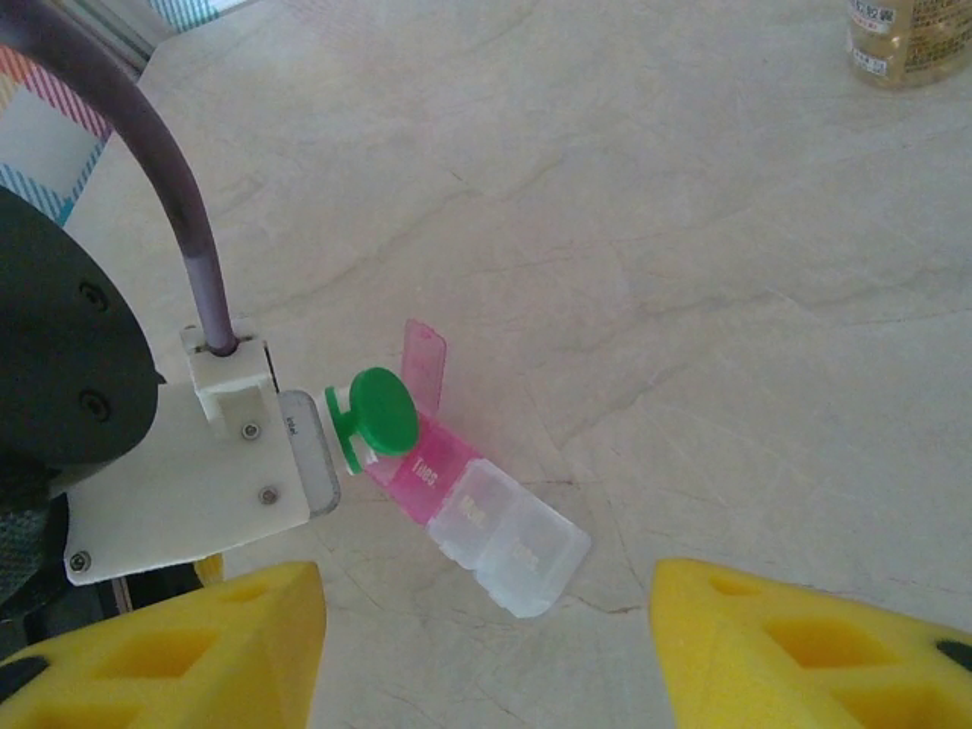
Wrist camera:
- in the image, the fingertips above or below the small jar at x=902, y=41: below
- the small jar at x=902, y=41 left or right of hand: right
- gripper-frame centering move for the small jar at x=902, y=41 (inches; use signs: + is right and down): 6.3, -3.3
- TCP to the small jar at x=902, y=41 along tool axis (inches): 7.5
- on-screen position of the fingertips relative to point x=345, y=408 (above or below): below
